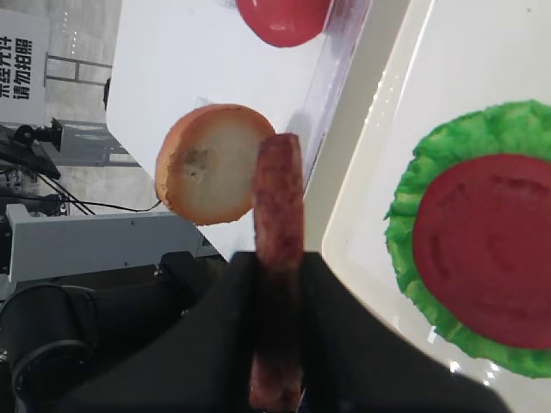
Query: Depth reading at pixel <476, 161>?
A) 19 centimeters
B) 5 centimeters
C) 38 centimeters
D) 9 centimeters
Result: A
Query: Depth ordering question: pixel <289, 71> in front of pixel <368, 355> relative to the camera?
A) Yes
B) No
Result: B
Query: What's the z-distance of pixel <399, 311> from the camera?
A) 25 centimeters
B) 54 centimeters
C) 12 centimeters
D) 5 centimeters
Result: A
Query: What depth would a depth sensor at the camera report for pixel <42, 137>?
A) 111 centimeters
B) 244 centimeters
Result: A
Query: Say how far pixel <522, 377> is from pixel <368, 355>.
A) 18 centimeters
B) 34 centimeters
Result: A
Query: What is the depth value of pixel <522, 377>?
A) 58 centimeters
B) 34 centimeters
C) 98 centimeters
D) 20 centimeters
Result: D
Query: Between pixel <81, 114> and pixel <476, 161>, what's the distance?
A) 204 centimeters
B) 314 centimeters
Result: B
